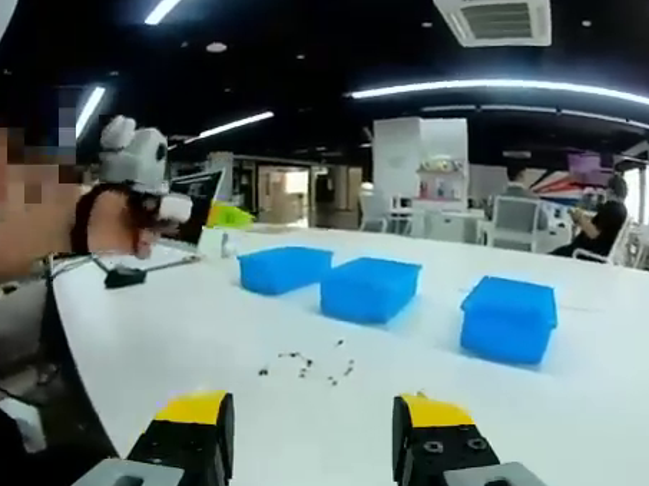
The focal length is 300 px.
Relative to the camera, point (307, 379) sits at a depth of 27.2 centimetres.
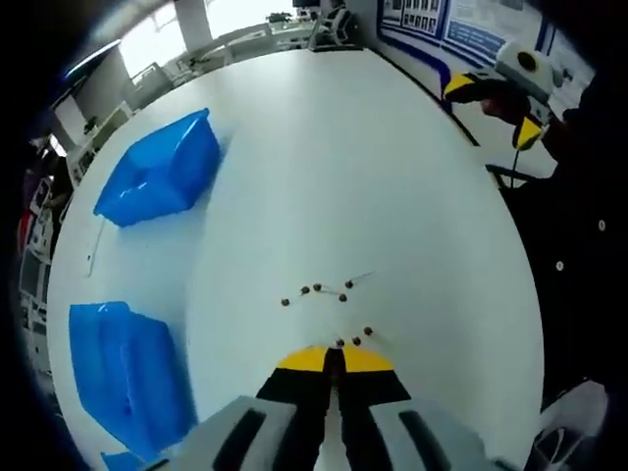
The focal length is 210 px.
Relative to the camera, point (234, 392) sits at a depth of 11.3 centimetres.
